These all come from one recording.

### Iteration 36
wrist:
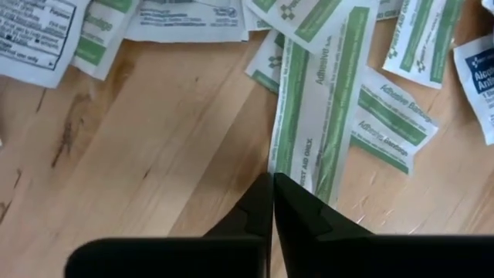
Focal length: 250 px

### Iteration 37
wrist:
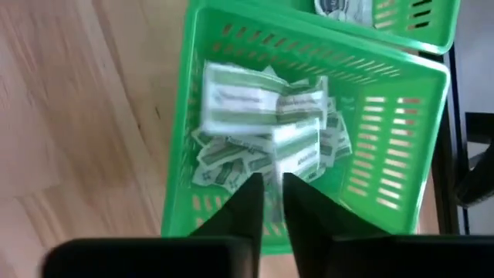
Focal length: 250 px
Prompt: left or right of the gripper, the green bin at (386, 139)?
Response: Hmm, right.

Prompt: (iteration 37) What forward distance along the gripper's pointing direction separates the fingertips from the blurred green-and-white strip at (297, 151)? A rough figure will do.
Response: 5 cm ahead.

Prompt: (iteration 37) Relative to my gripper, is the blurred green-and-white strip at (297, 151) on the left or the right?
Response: Confirmed: right.

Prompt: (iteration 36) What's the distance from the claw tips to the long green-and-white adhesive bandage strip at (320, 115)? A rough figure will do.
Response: About 3 cm from the long green-and-white adhesive bandage strip at (320, 115).

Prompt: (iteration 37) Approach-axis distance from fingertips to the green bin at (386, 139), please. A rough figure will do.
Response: It's 7 cm.

